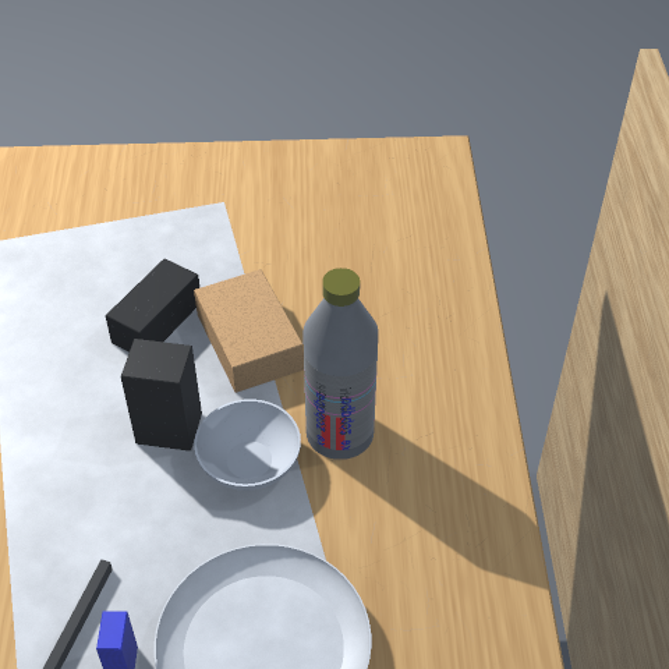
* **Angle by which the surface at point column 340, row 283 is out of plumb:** 90 deg
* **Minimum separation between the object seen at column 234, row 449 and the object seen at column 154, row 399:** 0.8 cm
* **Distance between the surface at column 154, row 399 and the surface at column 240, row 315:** 14.8 cm
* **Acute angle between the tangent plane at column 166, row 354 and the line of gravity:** 90 deg
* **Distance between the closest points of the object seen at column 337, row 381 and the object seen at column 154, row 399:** 10.0 cm
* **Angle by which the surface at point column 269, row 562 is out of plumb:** 60 deg
